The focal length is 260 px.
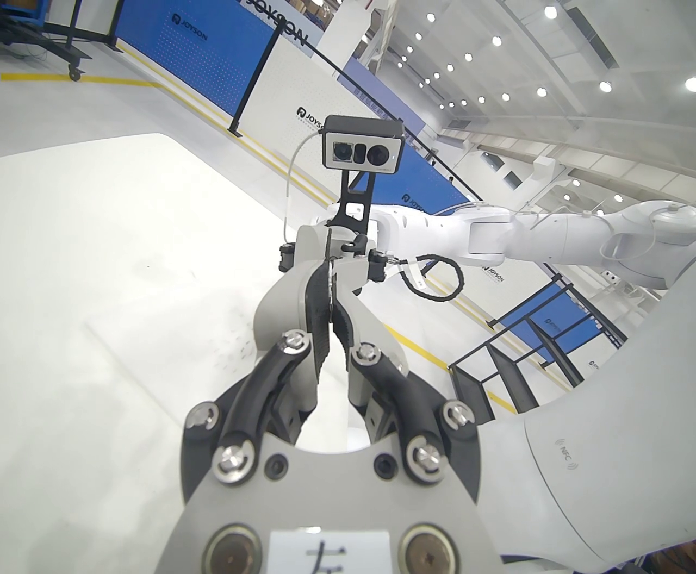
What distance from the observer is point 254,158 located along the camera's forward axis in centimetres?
255.3

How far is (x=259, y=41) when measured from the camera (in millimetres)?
2210

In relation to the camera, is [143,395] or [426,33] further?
[426,33]

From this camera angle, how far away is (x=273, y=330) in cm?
10.1

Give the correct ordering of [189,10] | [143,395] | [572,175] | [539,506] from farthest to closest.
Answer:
1. [572,175]
2. [189,10]
3. [539,506]
4. [143,395]

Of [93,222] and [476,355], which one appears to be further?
[476,355]

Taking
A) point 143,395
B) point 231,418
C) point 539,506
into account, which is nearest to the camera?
point 231,418

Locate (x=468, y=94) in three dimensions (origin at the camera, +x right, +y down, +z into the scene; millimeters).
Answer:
(2778, -4112, 5357)

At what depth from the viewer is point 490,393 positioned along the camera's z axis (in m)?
2.375

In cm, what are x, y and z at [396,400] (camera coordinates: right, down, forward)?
(1.6, 3.2, 7.4)

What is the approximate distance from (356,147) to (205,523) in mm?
233

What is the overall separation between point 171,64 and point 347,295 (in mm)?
3432

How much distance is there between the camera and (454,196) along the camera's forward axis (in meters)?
2.735

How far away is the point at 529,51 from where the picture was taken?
368.3cm

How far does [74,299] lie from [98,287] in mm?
27

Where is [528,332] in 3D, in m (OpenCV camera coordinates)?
(2.696, 0.657, 3.616)

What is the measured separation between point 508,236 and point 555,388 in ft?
14.954

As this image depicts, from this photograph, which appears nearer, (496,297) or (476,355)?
(476,355)

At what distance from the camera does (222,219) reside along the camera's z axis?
0.511 m

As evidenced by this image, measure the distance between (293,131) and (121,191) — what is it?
2621mm

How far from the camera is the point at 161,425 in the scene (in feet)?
0.793

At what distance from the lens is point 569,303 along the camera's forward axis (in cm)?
317.1

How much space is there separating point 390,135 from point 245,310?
1.024ft
